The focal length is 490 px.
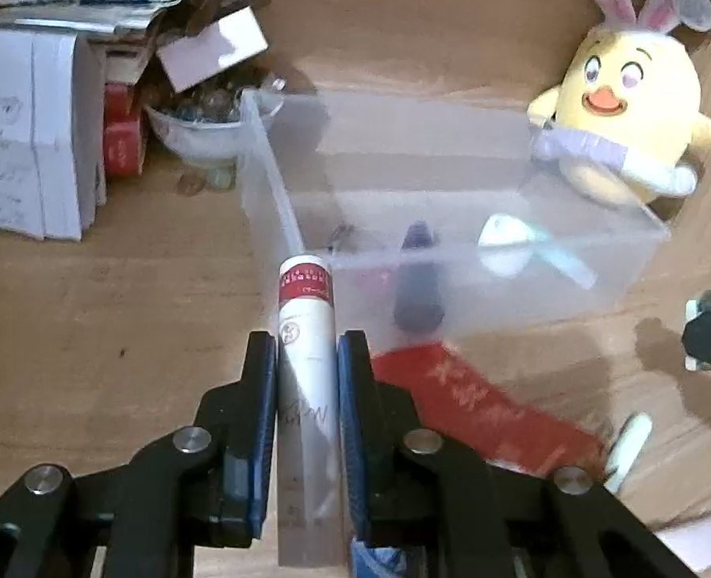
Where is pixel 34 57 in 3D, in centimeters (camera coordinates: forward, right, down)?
(18.5, -16.0, -11.2)

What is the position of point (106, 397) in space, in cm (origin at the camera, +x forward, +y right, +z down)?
(20.5, -11.5, 5.4)

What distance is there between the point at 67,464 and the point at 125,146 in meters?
0.21

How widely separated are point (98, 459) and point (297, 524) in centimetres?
13.5

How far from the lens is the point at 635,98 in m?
0.35

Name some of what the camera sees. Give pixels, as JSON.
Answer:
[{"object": "red band", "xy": [305, 283]}]

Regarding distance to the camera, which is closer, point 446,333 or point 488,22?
point 446,333

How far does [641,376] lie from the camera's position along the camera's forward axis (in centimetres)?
28.4

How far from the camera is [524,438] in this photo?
0.21 meters

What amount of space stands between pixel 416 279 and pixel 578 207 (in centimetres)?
21.2

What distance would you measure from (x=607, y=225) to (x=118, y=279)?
33.5 centimetres

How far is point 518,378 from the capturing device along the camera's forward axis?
268 millimetres

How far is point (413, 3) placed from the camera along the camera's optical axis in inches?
14.72

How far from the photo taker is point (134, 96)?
280mm

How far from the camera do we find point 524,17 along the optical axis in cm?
40.7

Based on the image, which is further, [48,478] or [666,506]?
[666,506]

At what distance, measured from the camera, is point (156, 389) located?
21.6 cm

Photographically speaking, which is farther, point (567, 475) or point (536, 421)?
point (536, 421)
